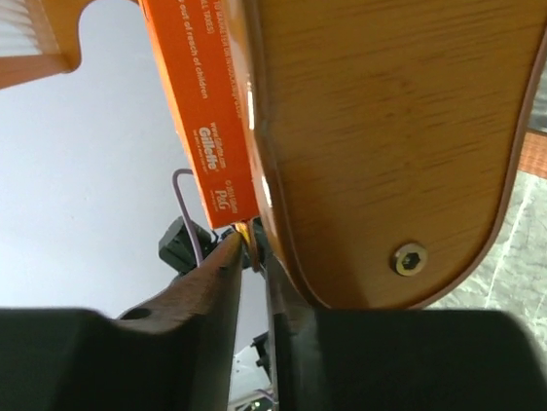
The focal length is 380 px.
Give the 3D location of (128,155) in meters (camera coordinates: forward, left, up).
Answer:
(0.842, 0.322, 0.112)

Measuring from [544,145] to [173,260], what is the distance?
47.8 centimetres

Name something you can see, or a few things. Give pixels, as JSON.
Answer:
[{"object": "wooden side panel", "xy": [385, 110]}]

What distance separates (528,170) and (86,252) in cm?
87.4

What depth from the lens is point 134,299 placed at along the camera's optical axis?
912mm

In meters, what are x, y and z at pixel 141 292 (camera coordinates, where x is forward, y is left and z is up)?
(0.912, 0.316, -0.208)

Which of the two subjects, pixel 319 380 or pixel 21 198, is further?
pixel 21 198

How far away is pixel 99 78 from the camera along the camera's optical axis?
2.618ft

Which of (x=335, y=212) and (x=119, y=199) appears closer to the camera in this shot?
(x=335, y=212)

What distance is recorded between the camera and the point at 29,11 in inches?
16.07

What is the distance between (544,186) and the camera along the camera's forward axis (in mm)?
211

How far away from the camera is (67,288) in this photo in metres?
0.871

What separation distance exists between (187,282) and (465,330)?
0.074 metres

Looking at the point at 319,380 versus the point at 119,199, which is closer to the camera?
the point at 319,380

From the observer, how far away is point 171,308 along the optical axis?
0.078 meters

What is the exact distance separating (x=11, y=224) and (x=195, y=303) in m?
0.920

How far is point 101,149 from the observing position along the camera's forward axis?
0.827 meters

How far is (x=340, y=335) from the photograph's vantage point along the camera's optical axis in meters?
0.033
